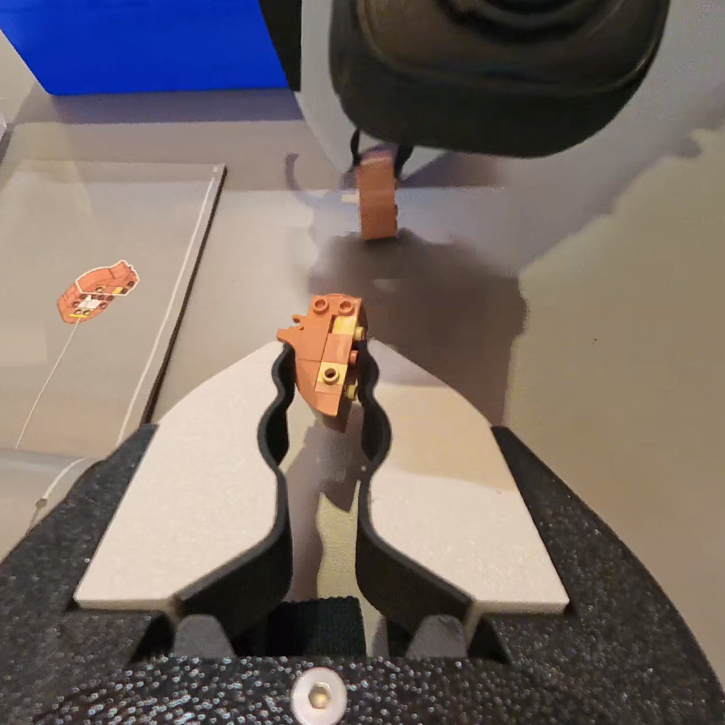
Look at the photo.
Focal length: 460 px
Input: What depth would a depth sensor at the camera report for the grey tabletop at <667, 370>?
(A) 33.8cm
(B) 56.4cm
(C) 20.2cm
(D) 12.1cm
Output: (C) 20.2cm
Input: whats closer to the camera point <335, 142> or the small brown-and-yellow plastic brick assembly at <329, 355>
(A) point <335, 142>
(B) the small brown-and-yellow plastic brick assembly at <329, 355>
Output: (B) the small brown-and-yellow plastic brick assembly at <329, 355>
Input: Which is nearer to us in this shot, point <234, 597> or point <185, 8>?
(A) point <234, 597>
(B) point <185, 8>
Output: (A) point <234, 597>
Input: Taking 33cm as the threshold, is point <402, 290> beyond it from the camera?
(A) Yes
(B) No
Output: (B) No
